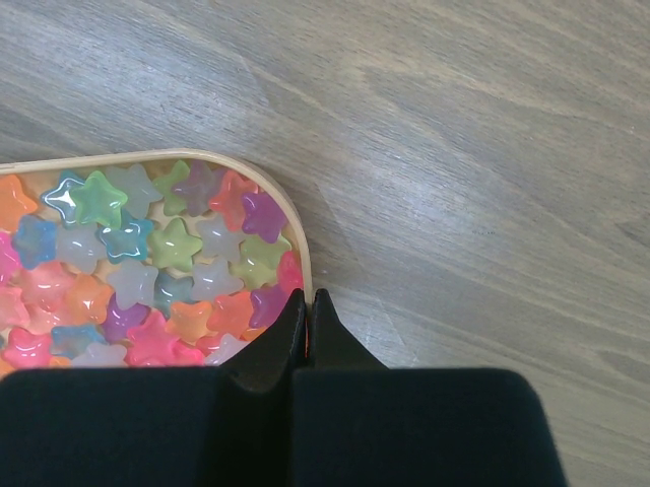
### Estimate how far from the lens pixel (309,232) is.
169 millimetres

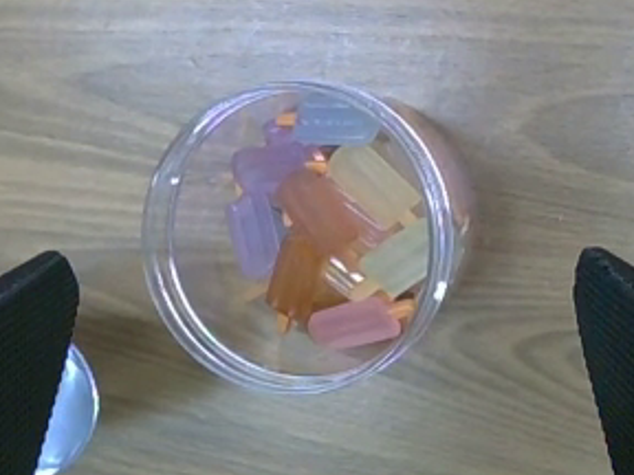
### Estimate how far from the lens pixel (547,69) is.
259 millimetres

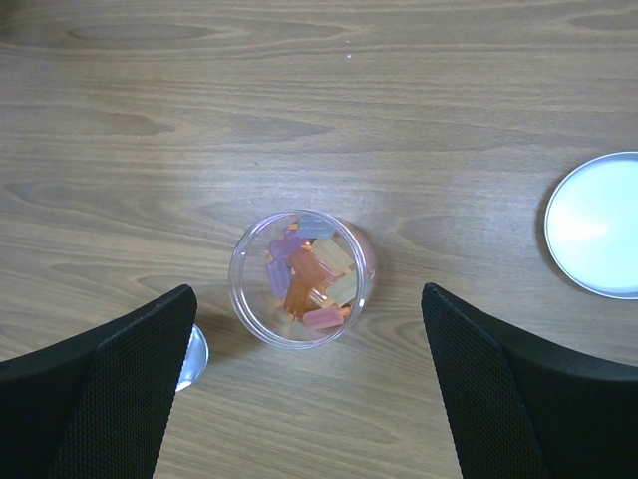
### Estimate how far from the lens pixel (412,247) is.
268 millimetres

